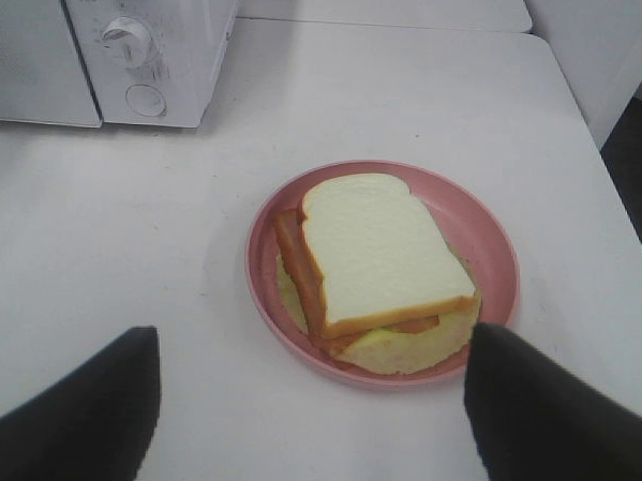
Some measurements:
Operator: Tell me the distance from the viewpoint to the sandwich at (x=373, y=256).
Robot: 382 mm
Operator: Work out how far the round pink plate at (x=496, y=256) is from the camera's viewpoint.
Robot: 428 mm
Operator: What's the camera's distance to the spot at (x=409, y=180)?
Robot: 467 mm
Operator: Please estimate how far the sandwich at (x=373, y=256) lies from the round pink plate at (x=496, y=256).
Robot: 112 mm
Operator: How far away from the viewer does the spot at (x=24, y=452) sit?
Robot: 70 mm
Operator: I want to know how far the spot at (x=390, y=170) is from the spot at (x=409, y=180).
Robot: 19 mm
Operator: Estimate the distance between the camera and the spot at (x=385, y=210).
Robot: 411 mm
Operator: Range to the spot at (x=412, y=236)?
Robot: 396 mm
